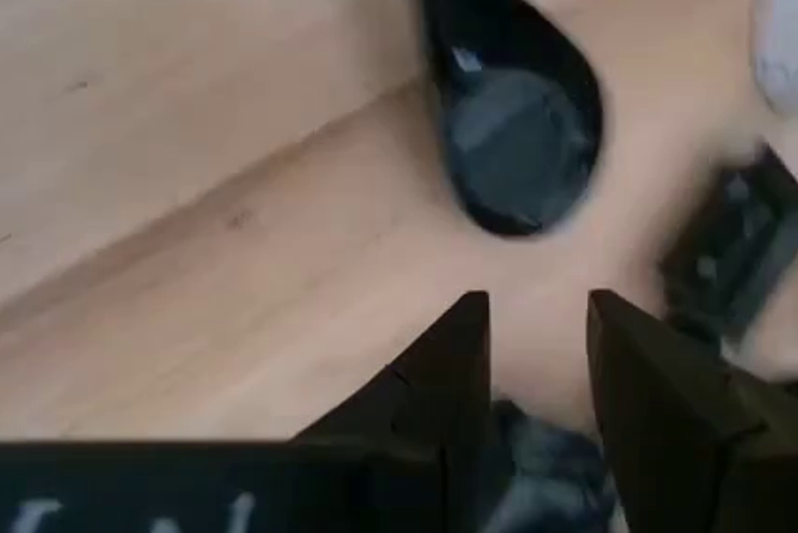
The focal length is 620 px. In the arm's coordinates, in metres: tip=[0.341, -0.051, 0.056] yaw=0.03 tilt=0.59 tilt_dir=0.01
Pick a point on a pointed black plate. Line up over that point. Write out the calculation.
Pointed black plate: pixel (516, 109)
Spot straight below the gripper: (390, 220)
Error right in the image ~ 0.027 m
Error up in the image ~ 0.029 m
Image right, in the arm's axes = (cos(yaw), sin(yaw)) = (cos(0.03), sin(0.03)) = (1.000, 0.030)
Image up, in the arm's axes = (-sin(yaw), cos(yaw)) = (-0.030, 1.000)
Move = error right * image right + error up * image up = 0.027 * (1.000, 0.030) + 0.029 * (-0.030, 1.000) = (0.026, 0.030) m
New position = tip + move = (0.341, -0.051) + (0.026, 0.030) = (0.367, -0.021) m
Distance to move = sqrt(0.026**2 + 0.030**2) = 0.040 m
Lined up already (within 0.02 m)? 0.040 >= 0.02, so no
